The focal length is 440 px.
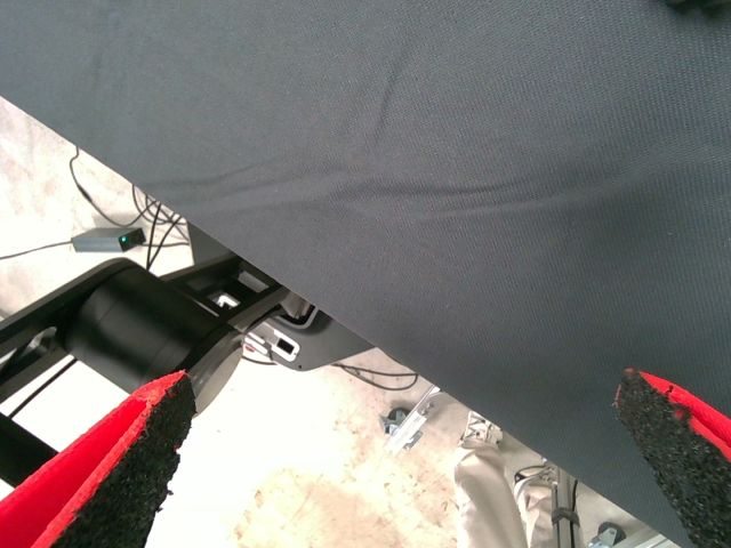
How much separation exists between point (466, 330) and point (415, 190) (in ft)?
0.20

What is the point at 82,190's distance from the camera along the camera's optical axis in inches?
58.31

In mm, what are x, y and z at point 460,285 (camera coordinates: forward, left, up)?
(172, -36, -2)

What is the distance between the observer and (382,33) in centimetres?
14.3

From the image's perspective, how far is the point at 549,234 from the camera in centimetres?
15.3

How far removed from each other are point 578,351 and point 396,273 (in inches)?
3.00

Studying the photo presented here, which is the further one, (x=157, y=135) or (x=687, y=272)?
(x=157, y=135)

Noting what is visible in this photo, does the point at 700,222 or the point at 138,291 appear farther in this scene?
the point at 138,291

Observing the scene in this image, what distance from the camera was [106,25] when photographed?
174 millimetres

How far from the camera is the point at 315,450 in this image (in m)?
1.65

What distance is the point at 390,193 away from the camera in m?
0.17

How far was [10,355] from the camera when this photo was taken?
1.415 feet

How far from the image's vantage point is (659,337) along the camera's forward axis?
15.6 centimetres

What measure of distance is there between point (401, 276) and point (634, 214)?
0.08 meters

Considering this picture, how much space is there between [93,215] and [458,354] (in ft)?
5.50

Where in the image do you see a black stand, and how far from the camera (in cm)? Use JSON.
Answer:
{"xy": [149, 327], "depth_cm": 46.7}

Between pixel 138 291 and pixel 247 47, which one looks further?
pixel 138 291

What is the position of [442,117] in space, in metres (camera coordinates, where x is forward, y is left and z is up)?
(0.148, -0.025, 0.056)
